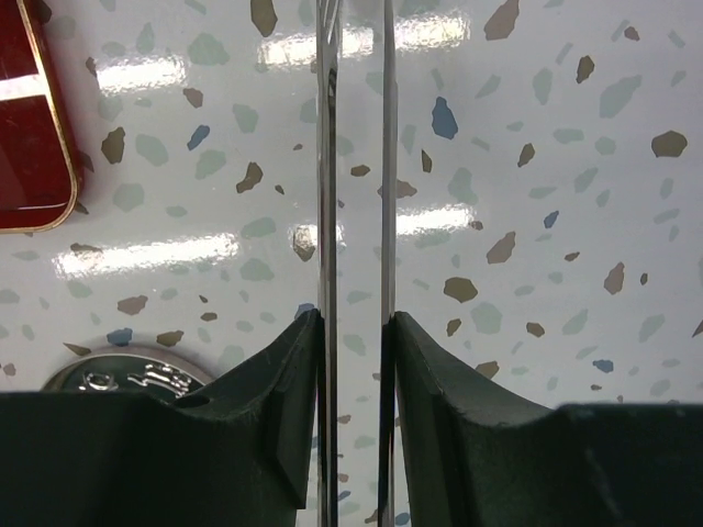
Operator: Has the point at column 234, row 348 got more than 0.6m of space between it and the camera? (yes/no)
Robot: No
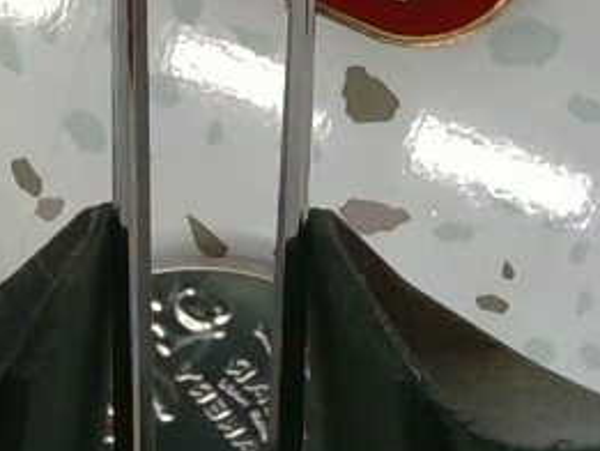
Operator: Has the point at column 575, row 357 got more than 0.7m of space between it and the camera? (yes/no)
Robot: No
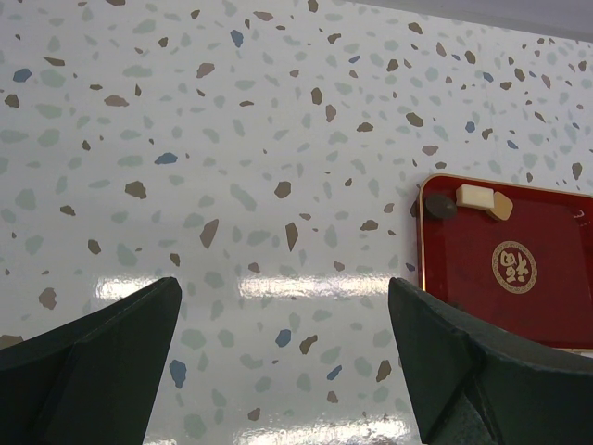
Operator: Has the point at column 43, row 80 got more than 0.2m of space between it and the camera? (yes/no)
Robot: Yes
